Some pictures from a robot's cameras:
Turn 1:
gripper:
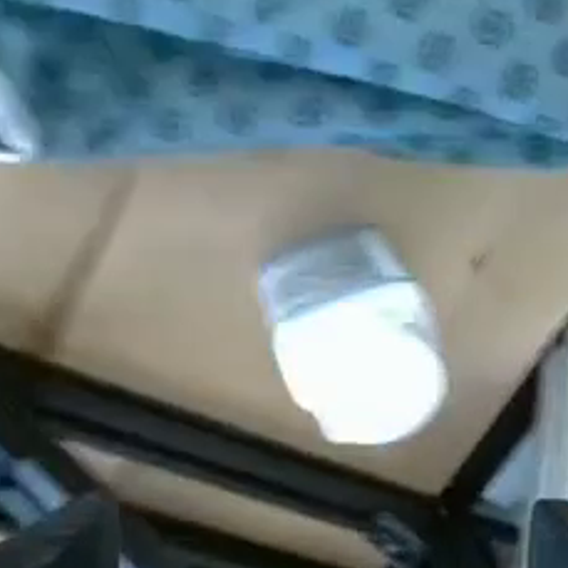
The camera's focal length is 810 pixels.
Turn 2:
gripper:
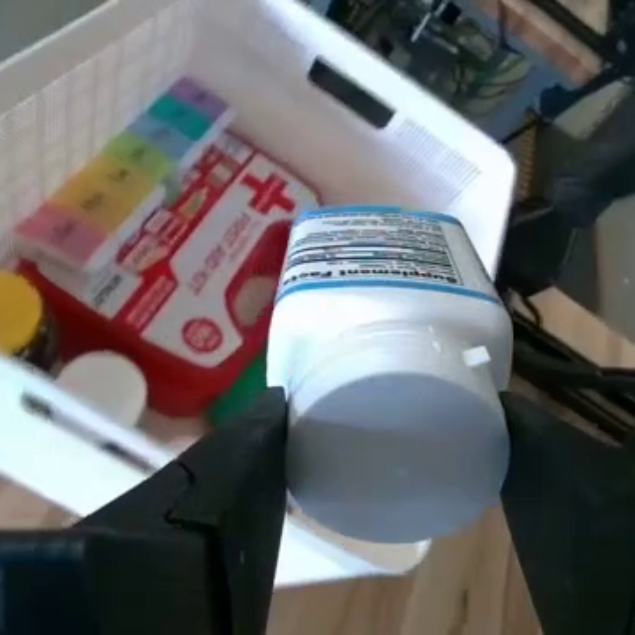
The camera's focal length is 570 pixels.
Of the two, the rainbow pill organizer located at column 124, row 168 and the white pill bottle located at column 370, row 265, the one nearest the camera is the white pill bottle.
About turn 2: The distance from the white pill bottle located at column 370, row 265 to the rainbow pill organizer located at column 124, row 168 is 14.4 inches.
